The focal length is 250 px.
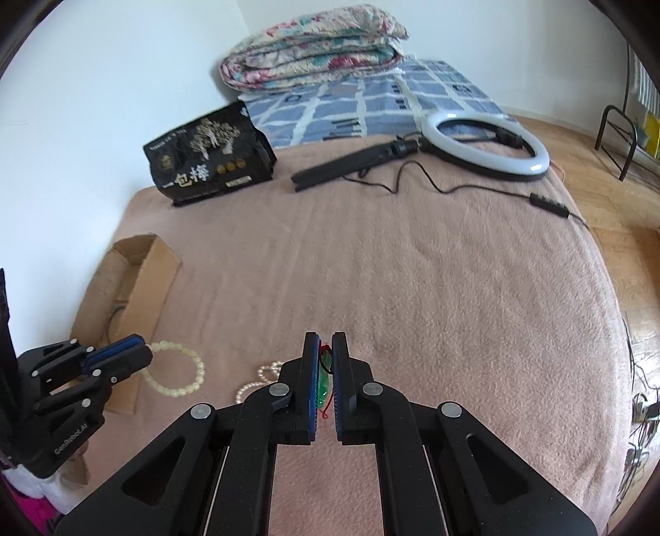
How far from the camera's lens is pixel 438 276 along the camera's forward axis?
0.237 m

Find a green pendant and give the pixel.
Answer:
[324,392]

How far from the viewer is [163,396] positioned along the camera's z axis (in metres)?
0.227

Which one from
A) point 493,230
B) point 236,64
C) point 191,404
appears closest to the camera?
point 191,404

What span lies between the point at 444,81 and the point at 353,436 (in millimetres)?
997

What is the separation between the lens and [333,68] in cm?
72.5

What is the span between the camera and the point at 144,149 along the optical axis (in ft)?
1.134

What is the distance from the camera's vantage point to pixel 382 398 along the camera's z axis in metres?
0.073

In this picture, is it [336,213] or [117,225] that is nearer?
[336,213]

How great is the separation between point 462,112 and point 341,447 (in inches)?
23.73

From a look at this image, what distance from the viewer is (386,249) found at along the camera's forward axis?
0.887ft

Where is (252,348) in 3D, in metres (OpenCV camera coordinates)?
(-0.073, 0.075, 0.240)

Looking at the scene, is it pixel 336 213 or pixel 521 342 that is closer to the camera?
pixel 521 342

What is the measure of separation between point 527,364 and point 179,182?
1.840 feet

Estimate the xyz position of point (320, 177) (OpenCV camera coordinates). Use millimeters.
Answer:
(-7, -142, 356)

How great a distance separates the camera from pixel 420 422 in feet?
0.216

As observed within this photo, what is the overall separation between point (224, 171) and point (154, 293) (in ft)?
0.746

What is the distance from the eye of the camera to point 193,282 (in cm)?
31.3
